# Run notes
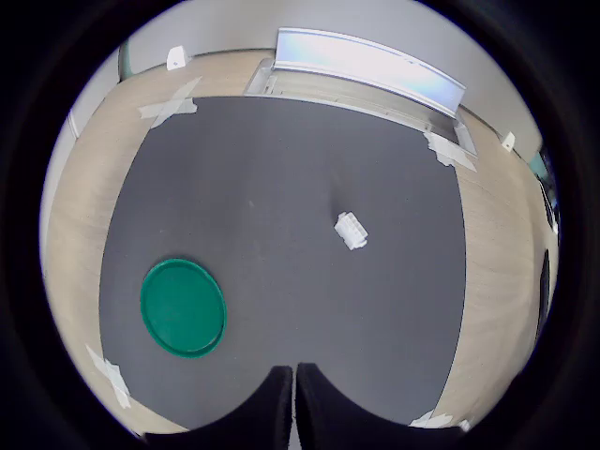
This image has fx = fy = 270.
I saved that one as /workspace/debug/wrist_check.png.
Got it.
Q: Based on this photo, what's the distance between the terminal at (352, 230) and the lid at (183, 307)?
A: 151 millimeters
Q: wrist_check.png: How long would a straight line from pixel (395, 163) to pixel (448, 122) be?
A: 192 millimeters
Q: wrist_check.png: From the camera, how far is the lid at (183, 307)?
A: 190 millimeters
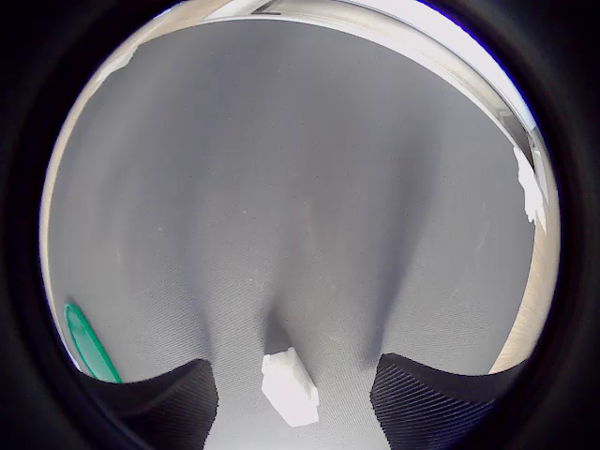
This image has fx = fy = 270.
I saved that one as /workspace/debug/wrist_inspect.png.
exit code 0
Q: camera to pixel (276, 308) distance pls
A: 86 millimeters
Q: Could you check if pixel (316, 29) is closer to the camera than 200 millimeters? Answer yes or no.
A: yes
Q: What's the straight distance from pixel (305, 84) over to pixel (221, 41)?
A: 58 millimeters
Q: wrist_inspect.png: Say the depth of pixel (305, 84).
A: 87 millimeters
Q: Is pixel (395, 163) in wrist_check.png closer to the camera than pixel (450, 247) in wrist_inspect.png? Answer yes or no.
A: no
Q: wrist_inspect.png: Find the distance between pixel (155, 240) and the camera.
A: 84 millimeters
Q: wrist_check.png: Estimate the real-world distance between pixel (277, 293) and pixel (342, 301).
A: 53 millimeters
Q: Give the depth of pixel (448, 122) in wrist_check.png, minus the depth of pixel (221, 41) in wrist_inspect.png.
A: 239 millimeters
